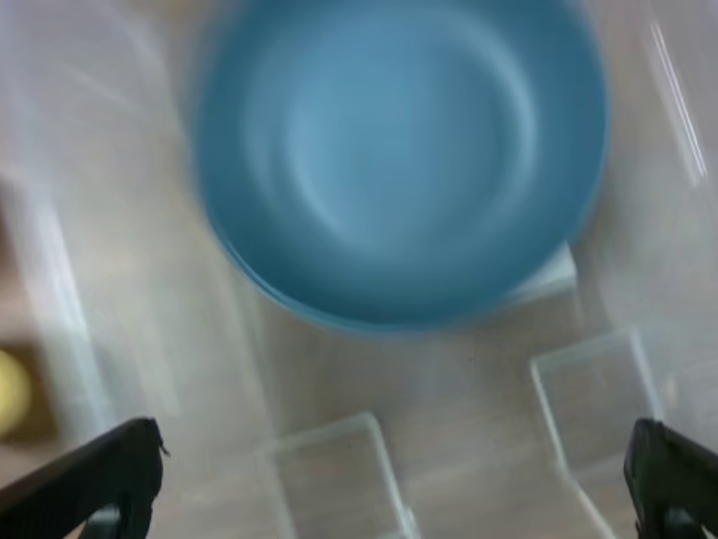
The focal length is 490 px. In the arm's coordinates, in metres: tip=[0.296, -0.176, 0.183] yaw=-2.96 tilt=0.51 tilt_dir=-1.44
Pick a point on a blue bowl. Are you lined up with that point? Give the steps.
Blue bowl: pixel (401, 134)
Spot straight below the gripper: (385, 344)
Error right in the picture: about 0.008 m
Error up in the picture: about 0.127 m
Picture right, in the arm's axes = (cos(yaw), sin(yaw)) = (cos(-2.96), sin(-2.96)) = (-0.984, -0.181)
Picture up, in the arm's axes = (-sin(yaw), cos(yaw)) = (0.181, -0.984)
Move = error right * picture right + error up * picture up = 0.008 * (-0.984, -0.181) + 0.127 * (0.181, -0.984) = (0.015, -0.126) m
Goal = tip + move = (0.296, -0.176) + (0.015, -0.126) = (0.311, -0.302) m
Distance to move = sqrt(0.015^2 + (-0.126)^2) = 0.127 m
Lined up (within 0.02 m)? 0.127 >= 0.02, so no
